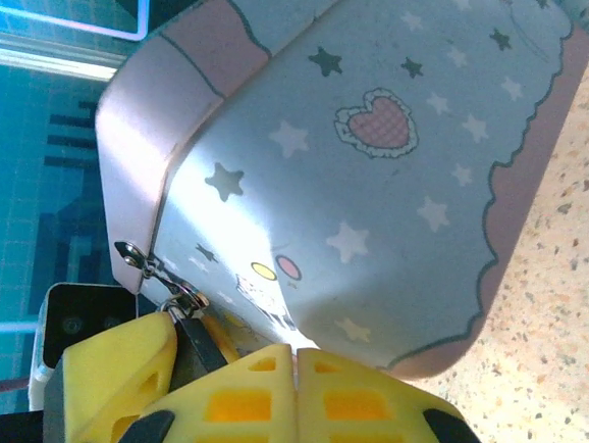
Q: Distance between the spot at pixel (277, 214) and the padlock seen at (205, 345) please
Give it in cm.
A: about 5.7 centimeters
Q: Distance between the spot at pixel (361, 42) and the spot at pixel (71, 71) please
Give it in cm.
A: about 85.1 centimeters
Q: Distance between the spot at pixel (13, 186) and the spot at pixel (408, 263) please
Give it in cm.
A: about 80.0 centimeters
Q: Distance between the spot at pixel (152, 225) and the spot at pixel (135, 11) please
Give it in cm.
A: about 73.7 centimeters
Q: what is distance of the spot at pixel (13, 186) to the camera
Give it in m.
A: about 0.688 meters
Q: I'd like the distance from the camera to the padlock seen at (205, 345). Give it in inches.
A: about 4.5 inches
